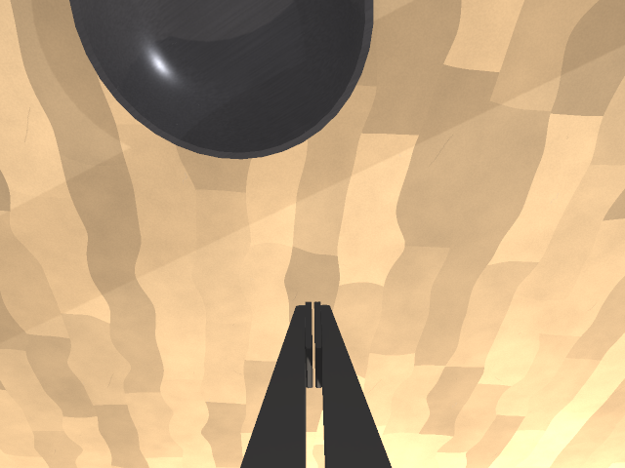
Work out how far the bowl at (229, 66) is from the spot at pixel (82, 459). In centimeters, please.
37.1 centimeters
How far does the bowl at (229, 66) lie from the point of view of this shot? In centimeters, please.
18.1 centimeters
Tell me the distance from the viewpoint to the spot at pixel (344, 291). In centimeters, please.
26.6 centimeters
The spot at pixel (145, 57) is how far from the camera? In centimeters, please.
17.1 centimeters
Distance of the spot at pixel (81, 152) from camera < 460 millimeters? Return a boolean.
true
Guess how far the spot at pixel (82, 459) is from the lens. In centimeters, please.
37.7 centimeters
